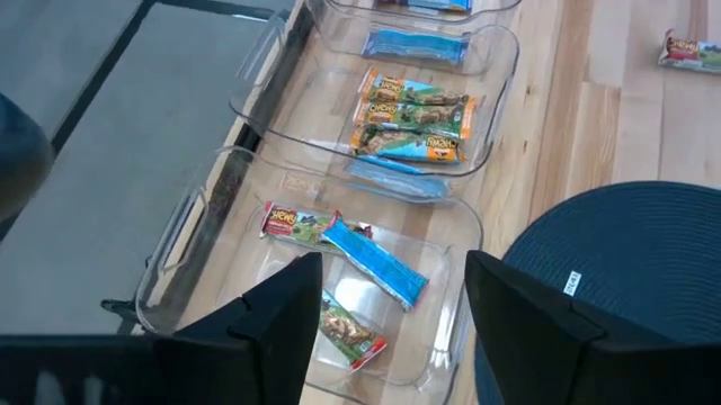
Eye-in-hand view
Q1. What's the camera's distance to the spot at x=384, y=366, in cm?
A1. Depth: 35.0 cm.

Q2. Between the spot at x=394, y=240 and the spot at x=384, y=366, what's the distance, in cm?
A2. About 12.6 cm apart.

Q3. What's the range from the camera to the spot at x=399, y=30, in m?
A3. It's about 0.473 m away.

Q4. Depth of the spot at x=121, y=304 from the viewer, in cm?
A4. 37.3 cm or so.

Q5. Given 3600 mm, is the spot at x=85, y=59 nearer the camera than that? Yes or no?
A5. yes

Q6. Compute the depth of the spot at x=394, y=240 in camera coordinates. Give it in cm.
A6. Around 39.4 cm.

